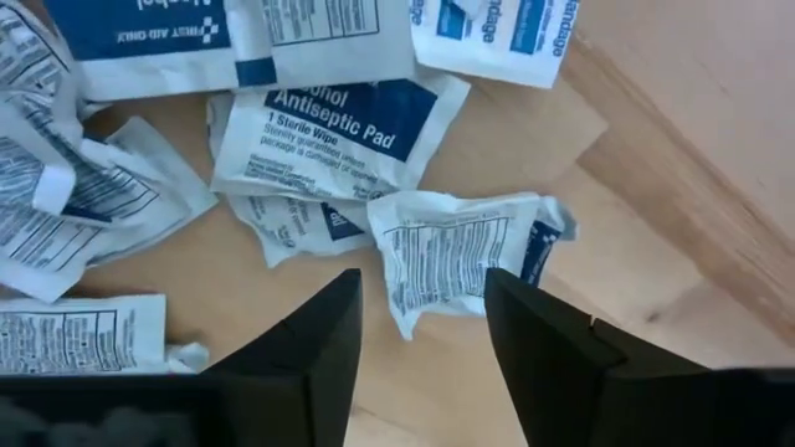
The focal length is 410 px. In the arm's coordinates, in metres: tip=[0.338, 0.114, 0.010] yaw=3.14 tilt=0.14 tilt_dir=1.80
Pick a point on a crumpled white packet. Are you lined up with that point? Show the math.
Crumpled white packet: pixel (462, 252)
Going straight down, the gripper lands at: (431, 265)
Offset right in the picture ~ 0.010 m
Offset up in the picture ~ 0.003 m
Picture right, in the arm's axes = (cos(yaw), sin(yaw)) = (cos(3.14), sin(3.14)) = (-1.000, 0.002)
Picture up, in the arm's axes = (-sin(yaw), cos(yaw)) = (-0.002, -1.000)
Move = offset right * picture right + offset up * picture up = 0.010 * (-1.000, 0.002) + 0.003 * (-0.002, -1.000) = (-0.010, -0.003) m
Goal = tip + move = (0.338, 0.114) + (-0.010, -0.003) = (0.328, 0.111) m
Distance to move = sqrt((-0.010)**2 + (-0.003)**2) = 0.010 m
Lined up (within 0.02 m)? 0.010 < 0.02, so yes
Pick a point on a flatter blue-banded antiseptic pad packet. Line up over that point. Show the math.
Flatter blue-banded antiseptic pad packet: pixel (336, 137)
Going straight down, the gripper lands at: (431, 265)
Offset right in the picture ~ -0.025 m
Offset up in the picture ~ 0.038 m
Picture right, in the arm's axes = (cos(yaw), sin(yaw)) = (cos(3.14), sin(3.14)) = (-1.000, 0.002)
Picture up, in the arm's axes = (-sin(yaw), cos(yaw)) = (-0.002, -1.000)
Move = offset right * picture right + offset up * picture up = -0.025 * (-1.000, 0.002) + 0.038 * (-0.002, -1.000) = (0.025, -0.038) m
Goal = tip + move = (0.338, 0.114) + (0.025, -0.038) = (0.363, 0.076) m
Distance to move = sqrt(0.025**2 + (-0.038)**2) = 0.045 m
Lined up to begin with (within 0.02 m)? 0.045 >= 0.02, so no
